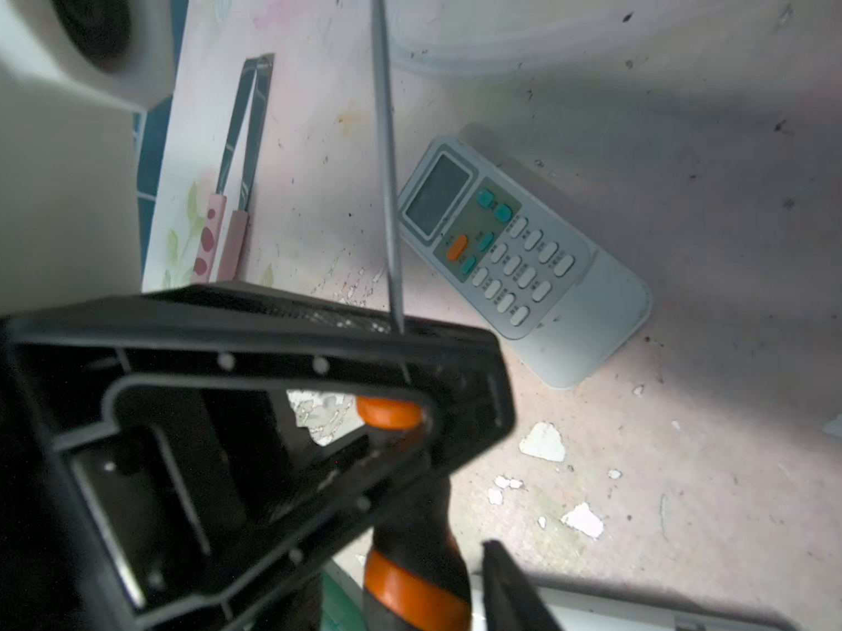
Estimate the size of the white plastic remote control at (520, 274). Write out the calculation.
True size ≈ 13.1 cm
Opposite edges: (406, 185), (616, 348)
Size in pixels = sqrt((616 - 406)^2 + (348 - 185)^2) = 266 px
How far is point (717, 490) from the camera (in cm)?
14.5
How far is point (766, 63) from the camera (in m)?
0.138
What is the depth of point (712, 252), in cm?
14.6
